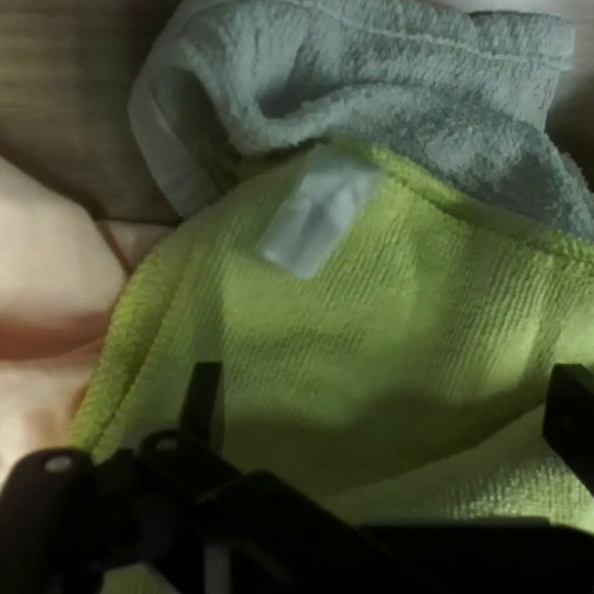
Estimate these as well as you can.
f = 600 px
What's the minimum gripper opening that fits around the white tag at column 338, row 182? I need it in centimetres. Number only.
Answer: 1.7
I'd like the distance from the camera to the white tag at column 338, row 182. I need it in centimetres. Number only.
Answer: 15.7
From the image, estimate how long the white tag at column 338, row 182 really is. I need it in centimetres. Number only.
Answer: 3.4
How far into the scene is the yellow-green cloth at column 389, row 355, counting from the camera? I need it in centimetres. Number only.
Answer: 17.0
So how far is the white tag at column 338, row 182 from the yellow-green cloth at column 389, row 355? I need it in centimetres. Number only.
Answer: 5.0
